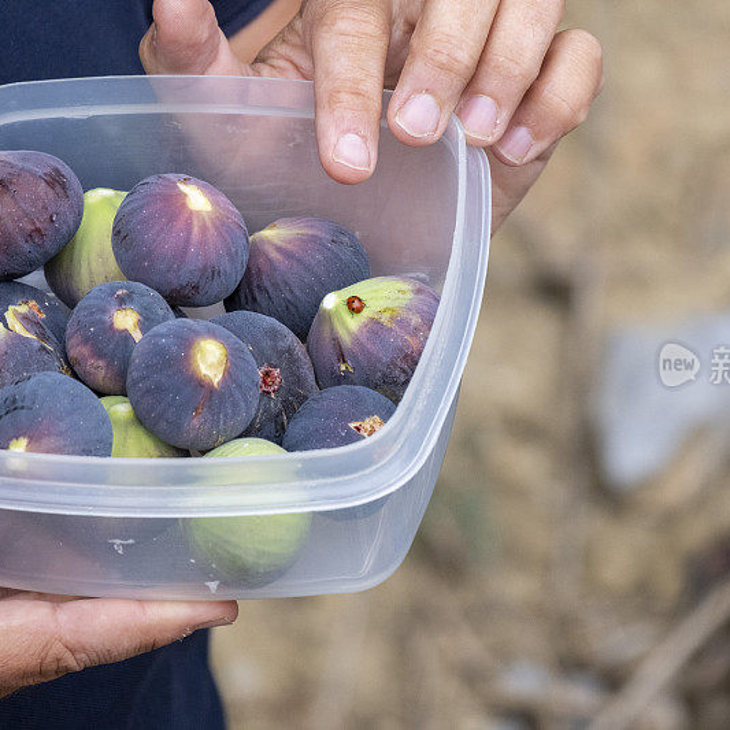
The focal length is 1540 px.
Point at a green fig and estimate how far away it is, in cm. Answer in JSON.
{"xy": [248, 532], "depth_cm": 43.0}
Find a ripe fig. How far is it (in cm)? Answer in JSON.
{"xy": [297, 270], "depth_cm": 51.6}
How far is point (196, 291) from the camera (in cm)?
49.4
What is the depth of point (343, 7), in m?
0.509
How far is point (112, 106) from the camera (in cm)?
53.6
